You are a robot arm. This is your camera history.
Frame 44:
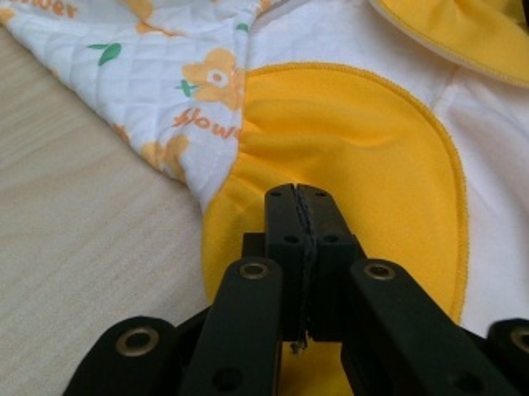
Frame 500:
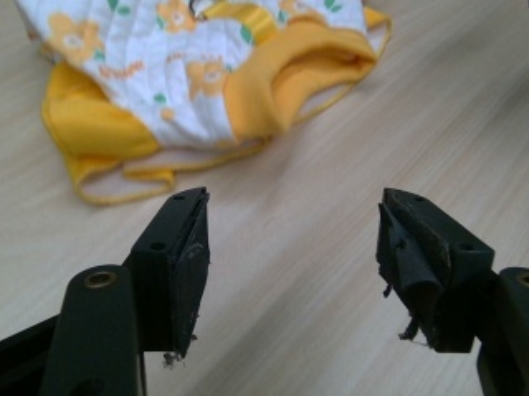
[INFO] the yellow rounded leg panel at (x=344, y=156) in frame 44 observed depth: 10.3 cm
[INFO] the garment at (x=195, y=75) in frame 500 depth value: 17.7 cm
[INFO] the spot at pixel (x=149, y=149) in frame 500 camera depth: 16.8 cm
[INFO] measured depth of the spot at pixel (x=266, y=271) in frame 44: 7.0 cm
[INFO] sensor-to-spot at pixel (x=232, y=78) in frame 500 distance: 17.8 cm
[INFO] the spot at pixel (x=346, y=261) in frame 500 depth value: 16.6 cm
